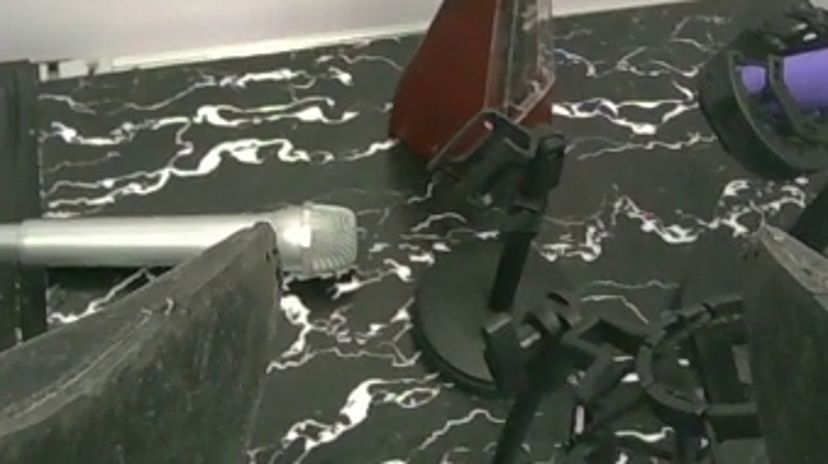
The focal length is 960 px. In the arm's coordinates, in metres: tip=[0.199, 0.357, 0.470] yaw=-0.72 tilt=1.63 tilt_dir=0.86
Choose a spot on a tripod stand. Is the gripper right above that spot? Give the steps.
Tripod stand: at (541, 345)
Going straight down, the gripper lands: below the image
Gap right in the image ~ 0.032 m
Gap up in the image ~ 0.069 m
Image right, in the arm's axes = (cos(yaw), sin(yaw)) = (cos(-0.72), sin(-0.72)) = (0.752, -0.659)
Image up, in the arm's axes = (-sin(yaw), cos(yaw)) = (0.659, 0.752)
Move = gap right * image right + gap up * image up = 0.032 * (0.752, -0.659) + 0.069 * (0.659, 0.752) = (0.070, 0.031) m
Goal = tip + move = (0.199, 0.357) + (0.070, 0.031) = (0.269, 0.388) m
Distance to move = sqrt(0.070**2 + 0.031**2) = 0.077 m
Lined up (within 0.02 m)? 0.077 >= 0.02, so no
